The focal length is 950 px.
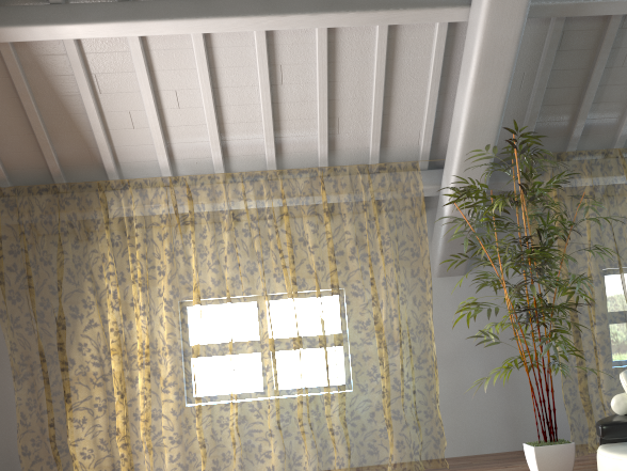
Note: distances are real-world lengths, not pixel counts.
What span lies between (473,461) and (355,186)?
715 centimetres

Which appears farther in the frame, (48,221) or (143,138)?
(48,221)

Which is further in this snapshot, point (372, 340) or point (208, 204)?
point (208, 204)

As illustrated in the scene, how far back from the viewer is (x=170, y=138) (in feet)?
25.1

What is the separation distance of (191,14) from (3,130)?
203 cm

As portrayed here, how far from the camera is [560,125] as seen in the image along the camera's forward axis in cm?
785

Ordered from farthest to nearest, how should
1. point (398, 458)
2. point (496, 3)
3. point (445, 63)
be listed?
point (398, 458) > point (445, 63) > point (496, 3)

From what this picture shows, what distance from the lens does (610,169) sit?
12.9 m

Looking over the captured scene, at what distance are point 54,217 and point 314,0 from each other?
1117 centimetres

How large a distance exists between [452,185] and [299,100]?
1366mm

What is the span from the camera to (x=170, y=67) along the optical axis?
7.01 metres

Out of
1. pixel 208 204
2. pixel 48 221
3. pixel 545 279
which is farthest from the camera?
pixel 48 221

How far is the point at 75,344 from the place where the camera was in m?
16.4

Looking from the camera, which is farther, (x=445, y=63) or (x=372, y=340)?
(x=372, y=340)

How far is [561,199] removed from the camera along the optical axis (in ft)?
43.7

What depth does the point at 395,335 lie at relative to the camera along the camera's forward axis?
44.9 feet

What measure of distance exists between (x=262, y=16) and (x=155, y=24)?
0.69 metres

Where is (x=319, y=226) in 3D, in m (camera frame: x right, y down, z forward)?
(0.10, -0.13, 14.98)

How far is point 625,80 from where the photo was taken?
744cm

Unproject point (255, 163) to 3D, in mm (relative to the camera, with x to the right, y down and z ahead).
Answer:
(-476, -589, 7987)

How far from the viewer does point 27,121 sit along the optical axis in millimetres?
7375

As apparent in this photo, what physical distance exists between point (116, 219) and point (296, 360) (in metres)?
6.13

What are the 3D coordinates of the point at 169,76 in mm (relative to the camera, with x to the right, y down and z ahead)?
(-1038, -1147, 7075)
